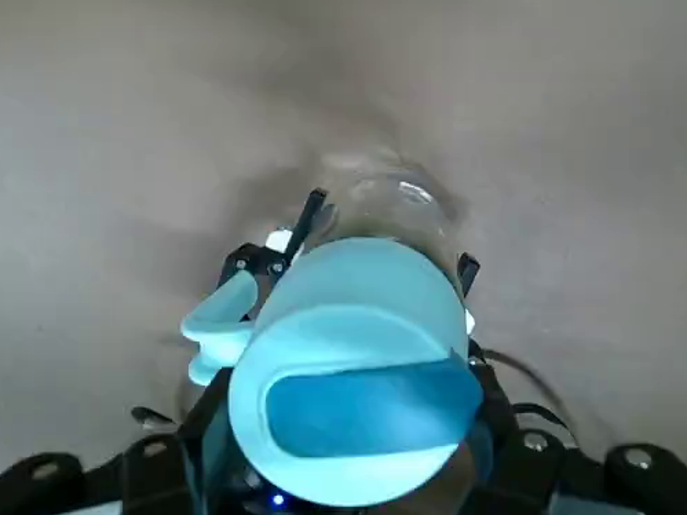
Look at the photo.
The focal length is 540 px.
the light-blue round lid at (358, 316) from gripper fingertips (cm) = 4.3
